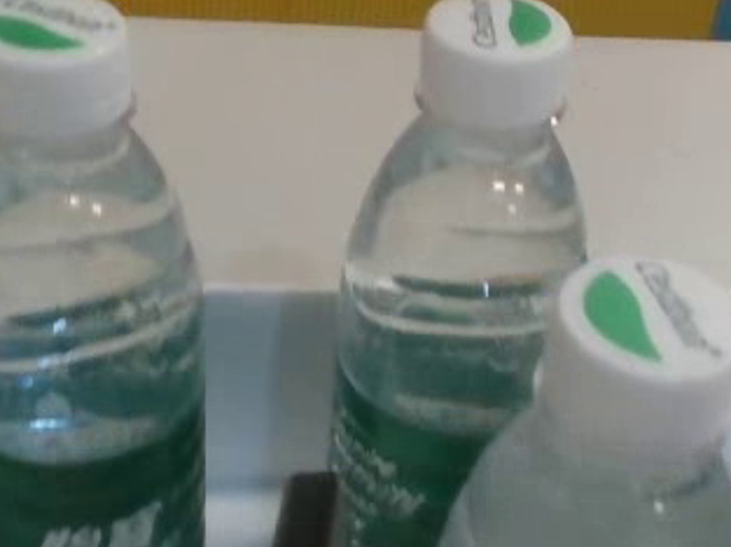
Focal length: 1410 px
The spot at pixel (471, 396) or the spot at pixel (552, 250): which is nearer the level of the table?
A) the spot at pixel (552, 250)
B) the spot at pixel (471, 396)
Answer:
B
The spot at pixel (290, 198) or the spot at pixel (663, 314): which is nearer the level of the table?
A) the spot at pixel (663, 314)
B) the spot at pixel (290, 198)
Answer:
B
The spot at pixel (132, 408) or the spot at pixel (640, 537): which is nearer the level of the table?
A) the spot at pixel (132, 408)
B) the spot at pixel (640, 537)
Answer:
A
